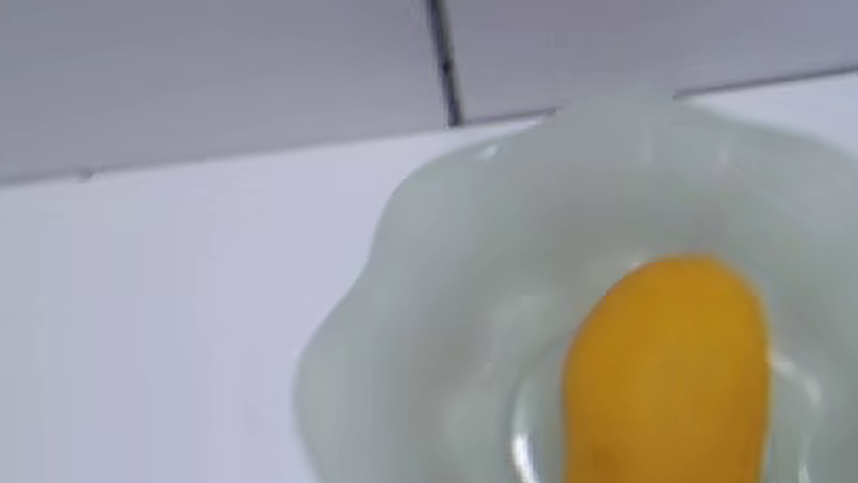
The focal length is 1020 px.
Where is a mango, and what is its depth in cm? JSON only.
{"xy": [667, 434], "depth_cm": 30.5}
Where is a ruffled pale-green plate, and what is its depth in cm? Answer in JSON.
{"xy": [436, 315], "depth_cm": 32.9}
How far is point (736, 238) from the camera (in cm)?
34.9
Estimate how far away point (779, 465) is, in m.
0.35
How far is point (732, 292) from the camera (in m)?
0.32
